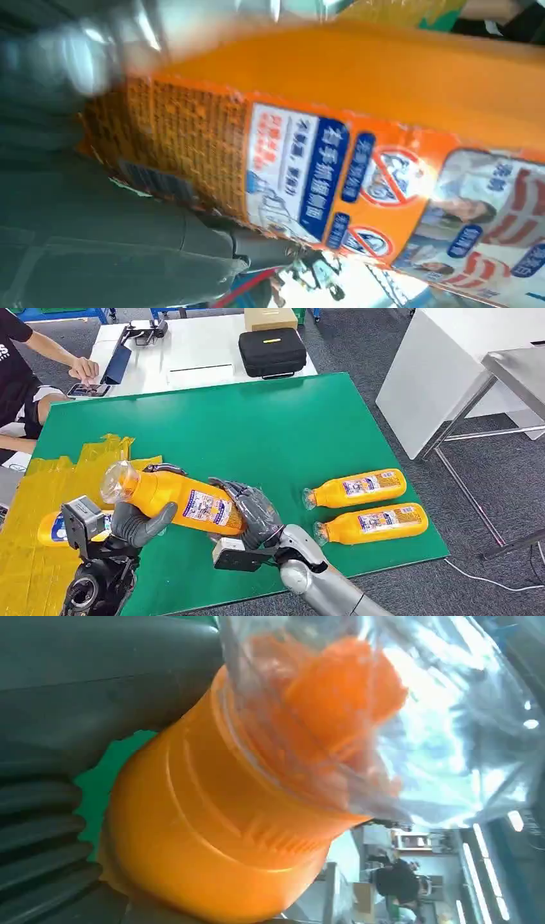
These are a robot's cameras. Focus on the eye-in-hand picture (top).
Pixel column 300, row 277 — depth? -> around 366.0 centimeters
